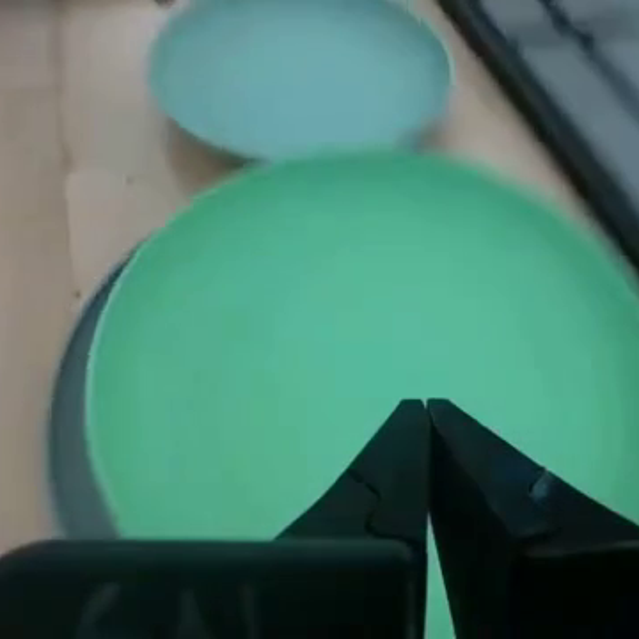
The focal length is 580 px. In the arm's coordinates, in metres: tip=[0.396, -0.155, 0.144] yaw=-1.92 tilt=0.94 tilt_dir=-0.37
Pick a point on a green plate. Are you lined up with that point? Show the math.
Green plate: at (366, 281)
Spot straight below the gripper: (378, 570)
Error right in the image ≈ -0.006 m
Error up in the image ≈ 0.135 m
Image right, in the arm's axes = (cos(yaw), sin(yaw)) = (cos(-1.92), sin(-1.92)) = (-0.342, -0.940)
Image up, in the arm's axes = (-sin(yaw), cos(yaw)) = (0.940, -0.342)
Move = error right · image right + error up · image up = -0.006 · (-0.342, -0.940) + 0.135 · (0.940, -0.342) = (0.129, -0.041) m
New position = tip + move = (0.396, -0.155) + (0.129, -0.041) = (0.525, -0.196) m
Length of the move = √(0.129² + (-0.041)²) = 0.135 m
Lined up (within 0.02 m)? 0.135 ≥ 0.02, so no
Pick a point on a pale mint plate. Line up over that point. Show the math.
Pale mint plate: at (290, 78)
Spot straight below the gripper: (378, 570)
Error right in the image ≈ -0.058 m
Error up in the image ≈ 0.310 m
Image right, in the arm's axes = (cos(yaw), sin(yaw)) = (cos(-1.92), sin(-1.92)) = (-0.342, -0.940)
Image up, in the arm's axes = (-sin(yaw), cos(yaw)) = (0.940, -0.342)
Move = error right · image right + error up · image up = -0.058 · (-0.342, -0.940) + 0.310 · (0.940, -0.342) = (0.311, -0.052) m
New position = tip + move = (0.396, -0.155) + (0.311, -0.052) = (0.707, -0.207) m
Length of the move = √(0.311² + (-0.052)²) = 0.315 m
Lined up before the move (within 0.02 m)? 0.315 ≥ 0.02, so no
